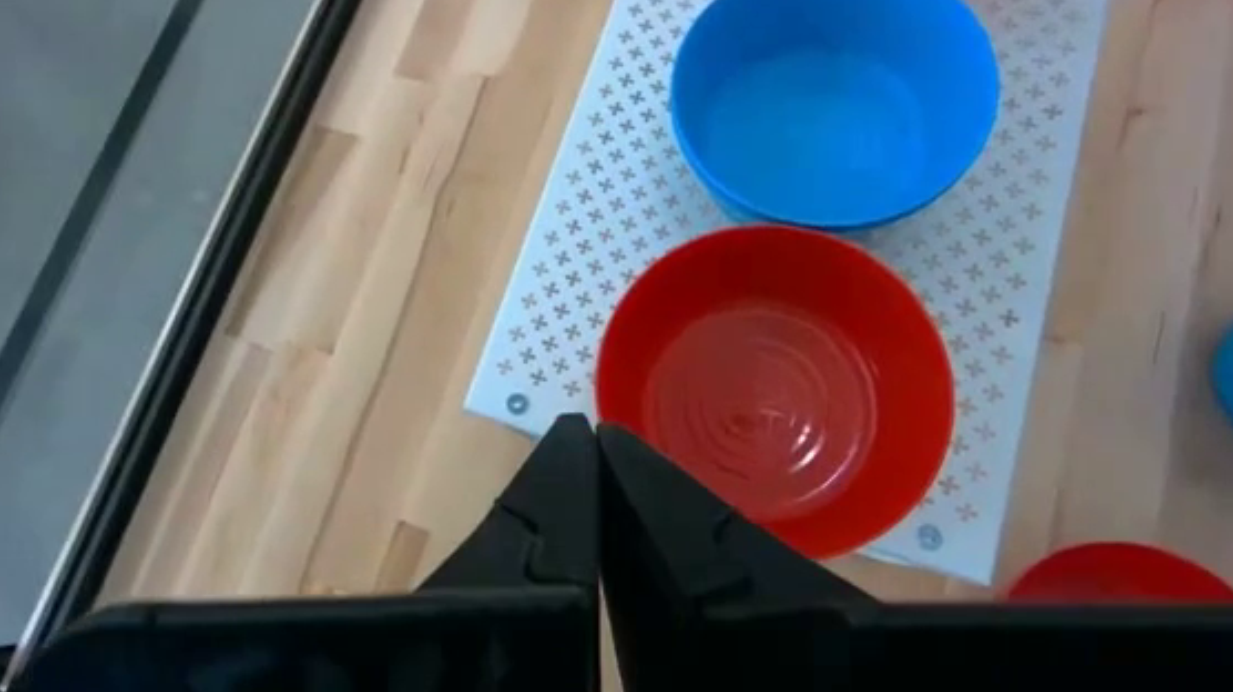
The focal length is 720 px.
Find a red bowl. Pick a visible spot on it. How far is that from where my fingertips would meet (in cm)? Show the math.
Where the fingertips would meet: pixel (602, 452), depth: about 11.0 cm
Red bowl: pixel (775, 360), depth: about 28.0 cm
Ahead = object depth - fingertip depth = 28.0 - 11.0 = 17.0 cm
Right of the fingertips: about 8.3 cm
Down from the fingertips: about -0.6 cm
Distance = sqrt(ahead^2 + right^2 + down^2) = sqrt(17.0^2 + 8.3^2 + (-0.6)^2) = 18.9 cm
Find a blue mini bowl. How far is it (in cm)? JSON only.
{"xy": [832, 100], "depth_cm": 31.4}
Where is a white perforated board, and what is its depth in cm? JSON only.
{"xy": [626, 207], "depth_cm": 33.2}
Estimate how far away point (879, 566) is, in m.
0.389
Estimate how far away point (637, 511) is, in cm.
7.7
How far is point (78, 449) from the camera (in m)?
1.488
